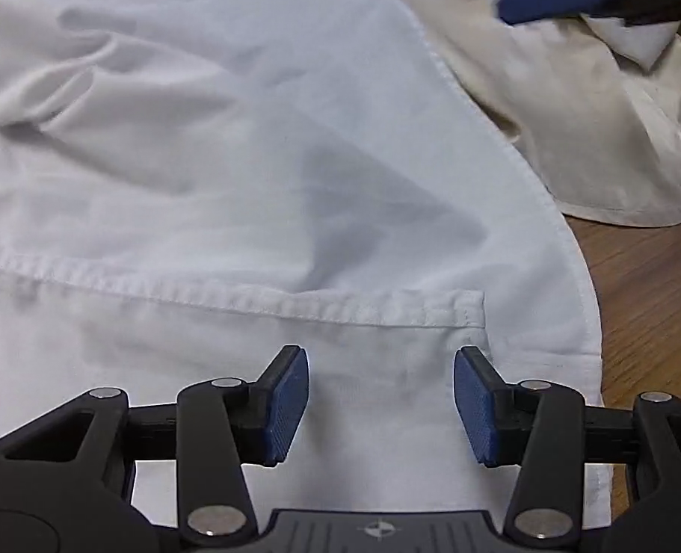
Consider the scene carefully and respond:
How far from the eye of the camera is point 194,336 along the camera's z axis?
180 mm

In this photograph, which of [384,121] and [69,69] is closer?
[69,69]

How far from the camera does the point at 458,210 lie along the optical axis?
0.235 m

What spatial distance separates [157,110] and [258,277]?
0.243 ft

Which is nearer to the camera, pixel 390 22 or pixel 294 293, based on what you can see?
pixel 294 293

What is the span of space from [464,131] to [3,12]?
218mm

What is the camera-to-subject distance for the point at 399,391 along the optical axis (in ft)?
0.638

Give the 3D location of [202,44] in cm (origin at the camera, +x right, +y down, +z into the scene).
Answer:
(-6.0, -9.6, 21.6)

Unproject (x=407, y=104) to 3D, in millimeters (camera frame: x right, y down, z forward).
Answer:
(32, -82, 257)

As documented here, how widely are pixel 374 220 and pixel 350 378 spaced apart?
0.060 meters

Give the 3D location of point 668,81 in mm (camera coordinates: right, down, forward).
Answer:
(257, -150, 366)

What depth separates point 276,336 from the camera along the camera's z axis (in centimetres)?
18.6

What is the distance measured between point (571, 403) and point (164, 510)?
0.381ft

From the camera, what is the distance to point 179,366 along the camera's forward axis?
0.578 ft

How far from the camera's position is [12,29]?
184 mm

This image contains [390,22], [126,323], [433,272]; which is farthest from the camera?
[390,22]

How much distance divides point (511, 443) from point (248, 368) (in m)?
0.103

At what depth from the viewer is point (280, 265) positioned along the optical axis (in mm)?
192

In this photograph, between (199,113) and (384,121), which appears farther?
(384,121)

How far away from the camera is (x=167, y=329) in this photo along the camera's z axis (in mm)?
178

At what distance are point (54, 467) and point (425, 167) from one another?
203 mm

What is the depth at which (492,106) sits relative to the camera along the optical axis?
0.269 m

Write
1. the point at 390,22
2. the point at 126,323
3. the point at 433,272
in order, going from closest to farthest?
the point at 126,323
the point at 433,272
the point at 390,22
